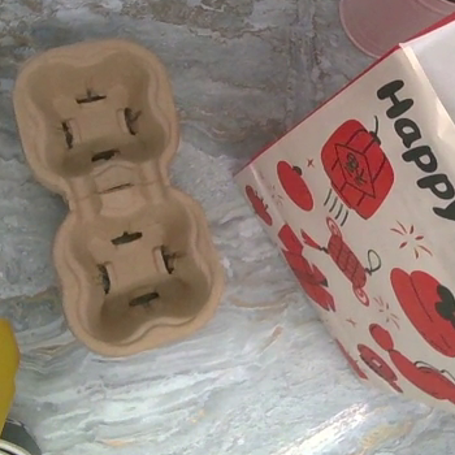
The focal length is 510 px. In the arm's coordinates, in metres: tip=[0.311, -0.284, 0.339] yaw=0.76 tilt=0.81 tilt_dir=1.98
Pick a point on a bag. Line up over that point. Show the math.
Bag: at (377, 203)
Going straight down, the gripper lands at: (129, 320)
Gap right in the picture ≈ 0.102 m
Gap up in the picture ≈ 0.058 m
Picture right, in the arm's axes = (cos(yaw), sin(yaw)) = (cos(0.76), sin(0.76)) = (0.725, 0.689)
Picture up, in the arm's axes = (-sin(yaw), cos(yaw)) = (-0.689, 0.725)
Move = gap right · picture right + gap up · picture up = 0.102 · (0.725, 0.689) + 0.058 · (-0.689, 0.725) = (0.034, 0.112) m
Target = tip + move = (0.311, -0.284) + (0.034, 0.112) = (0.345, -0.172) m
Length of the move = √(0.034² + 0.112²) = 0.117 m
Already lined up (within 0.02 m)? 0.117 ≥ 0.02, so no
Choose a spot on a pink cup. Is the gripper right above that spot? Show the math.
Pink cup: at (389, 5)
Going straight down, the gripper lands at: (129, 320)
Gap right in the picture ≈ 0.200 m
Gap up in the picture ≈ 0.266 m
Picture right, in the arm's axes = (cos(yaw), sin(yaw)) = (cos(0.76), sin(0.76)) = (0.725, 0.689)
Picture up, in the arm's axes = (-sin(yaw), cos(yaw)) = (-0.689, 0.725)
Move = gap right · picture right + gap up · picture up = 0.200 · (0.725, 0.689) + 0.266 · (-0.689, 0.725) = (-0.038, 0.331) m
Target = tip + move = (0.311, -0.284) + (-0.038, 0.331) = (0.273, 0.047) m
Length of the move = √((-0.038)² + 0.331²) = 0.333 m
Lined up (within 0.02 m)? 0.333 ≥ 0.02, so no
